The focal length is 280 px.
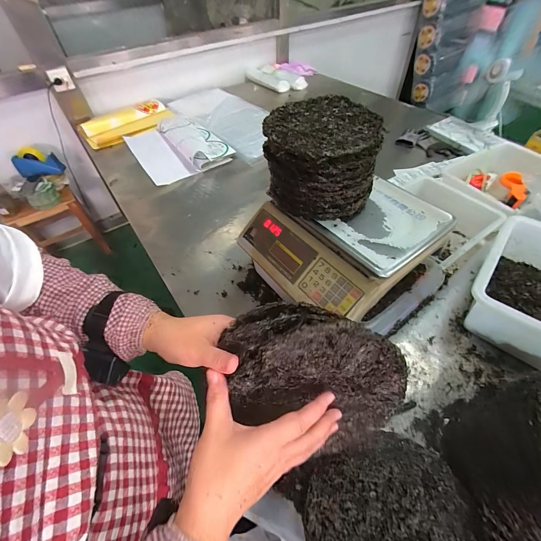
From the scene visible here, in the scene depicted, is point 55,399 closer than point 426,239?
Yes

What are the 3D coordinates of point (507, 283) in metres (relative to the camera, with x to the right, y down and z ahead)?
(0.475, 0.026, 0.559)

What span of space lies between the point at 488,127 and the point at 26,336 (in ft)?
5.75

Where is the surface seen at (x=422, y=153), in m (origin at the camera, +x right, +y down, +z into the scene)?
(0.697, -0.538, 1.280)

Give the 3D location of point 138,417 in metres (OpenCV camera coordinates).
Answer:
(-0.171, 0.190, 0.361)

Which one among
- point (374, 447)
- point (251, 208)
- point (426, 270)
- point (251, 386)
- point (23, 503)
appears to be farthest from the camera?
point (251, 208)

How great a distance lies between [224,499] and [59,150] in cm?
185.4

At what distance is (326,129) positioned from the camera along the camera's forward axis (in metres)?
0.50

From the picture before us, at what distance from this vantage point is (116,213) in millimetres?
1866

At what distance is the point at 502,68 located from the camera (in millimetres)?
1148

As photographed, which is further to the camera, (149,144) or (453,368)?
(149,144)

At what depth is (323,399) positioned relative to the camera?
0.29 metres

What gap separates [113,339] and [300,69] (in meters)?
2.24

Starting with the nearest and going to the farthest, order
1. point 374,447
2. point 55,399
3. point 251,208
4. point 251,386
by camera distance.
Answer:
point 55,399, point 251,386, point 374,447, point 251,208

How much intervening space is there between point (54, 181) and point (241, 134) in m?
1.00

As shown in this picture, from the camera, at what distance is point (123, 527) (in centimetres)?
28.1

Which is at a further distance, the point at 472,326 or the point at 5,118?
the point at 5,118

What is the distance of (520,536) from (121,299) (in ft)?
1.67

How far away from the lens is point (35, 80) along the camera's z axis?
1.29 m

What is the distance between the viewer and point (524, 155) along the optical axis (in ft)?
3.34

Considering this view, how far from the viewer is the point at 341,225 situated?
1.789 ft

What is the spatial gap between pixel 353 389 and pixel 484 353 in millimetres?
347

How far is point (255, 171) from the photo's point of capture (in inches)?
46.19
